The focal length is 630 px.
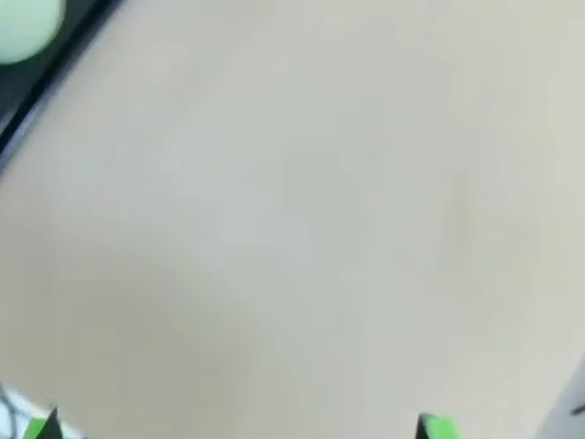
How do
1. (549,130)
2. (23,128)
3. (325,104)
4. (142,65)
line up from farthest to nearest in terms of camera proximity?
(549,130) → (325,104) → (142,65) → (23,128)

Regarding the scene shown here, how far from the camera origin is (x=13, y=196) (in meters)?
0.34

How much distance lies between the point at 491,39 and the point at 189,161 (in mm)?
230

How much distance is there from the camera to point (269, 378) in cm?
39.5

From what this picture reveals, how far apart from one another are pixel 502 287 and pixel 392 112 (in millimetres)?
150

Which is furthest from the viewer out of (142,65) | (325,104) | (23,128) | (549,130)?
(549,130)

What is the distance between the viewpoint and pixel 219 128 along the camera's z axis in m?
0.37

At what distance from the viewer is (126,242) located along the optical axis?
362 mm

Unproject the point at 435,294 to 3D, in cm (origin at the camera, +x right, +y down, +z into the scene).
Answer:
(9.9, 5.0, 42.6)

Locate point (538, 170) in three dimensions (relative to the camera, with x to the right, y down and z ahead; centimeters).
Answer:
(18.2, -3.7, 44.5)

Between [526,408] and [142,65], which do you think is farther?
[526,408]

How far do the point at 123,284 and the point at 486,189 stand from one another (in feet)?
0.83

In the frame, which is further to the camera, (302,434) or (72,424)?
(302,434)

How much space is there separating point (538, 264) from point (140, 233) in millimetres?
288

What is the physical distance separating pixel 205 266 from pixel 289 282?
54 mm

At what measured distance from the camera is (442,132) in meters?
0.42

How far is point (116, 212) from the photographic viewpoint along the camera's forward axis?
0.36 m

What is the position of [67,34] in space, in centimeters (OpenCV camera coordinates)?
(-12.7, -10.8, 33.8)

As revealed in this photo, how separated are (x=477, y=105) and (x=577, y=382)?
58.43 inches

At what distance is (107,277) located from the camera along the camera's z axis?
0.36 m

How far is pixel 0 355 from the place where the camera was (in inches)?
13.55

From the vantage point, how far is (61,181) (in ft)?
1.14

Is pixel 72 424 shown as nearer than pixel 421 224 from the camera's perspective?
Yes
